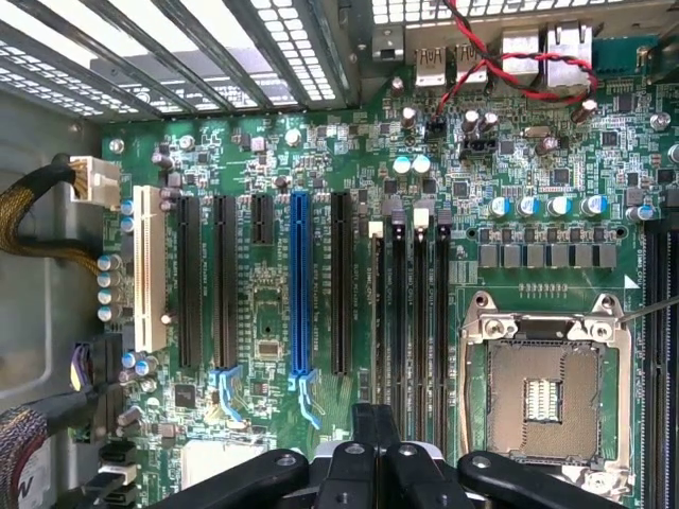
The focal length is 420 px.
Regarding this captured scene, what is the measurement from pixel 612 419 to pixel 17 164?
30.1 centimetres

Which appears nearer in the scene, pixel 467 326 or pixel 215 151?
pixel 467 326

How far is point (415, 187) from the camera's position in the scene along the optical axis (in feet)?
0.673

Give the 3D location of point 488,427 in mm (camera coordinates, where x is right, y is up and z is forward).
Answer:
(73, -82, 201)

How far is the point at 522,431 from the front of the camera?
198 mm

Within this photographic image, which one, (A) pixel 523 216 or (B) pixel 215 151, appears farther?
(B) pixel 215 151

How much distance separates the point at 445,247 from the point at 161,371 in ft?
0.544

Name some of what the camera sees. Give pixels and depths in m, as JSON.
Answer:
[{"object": "empty processor socket", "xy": [546, 399], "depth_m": 0.197}, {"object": "motherboard", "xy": [265, 317], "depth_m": 0.220}]

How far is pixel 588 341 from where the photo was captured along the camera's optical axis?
0.192m

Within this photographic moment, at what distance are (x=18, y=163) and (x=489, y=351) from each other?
238 millimetres

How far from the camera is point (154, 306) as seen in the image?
216 millimetres

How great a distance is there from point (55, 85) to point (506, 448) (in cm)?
26.3

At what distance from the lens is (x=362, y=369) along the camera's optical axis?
0.212 metres

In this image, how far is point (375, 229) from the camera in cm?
18.9

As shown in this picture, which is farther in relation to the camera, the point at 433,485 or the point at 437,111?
the point at 437,111

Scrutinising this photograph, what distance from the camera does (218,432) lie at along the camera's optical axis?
22.4 centimetres

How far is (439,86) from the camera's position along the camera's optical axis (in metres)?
0.190

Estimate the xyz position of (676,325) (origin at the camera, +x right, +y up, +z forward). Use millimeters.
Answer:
(150, -29, 183)
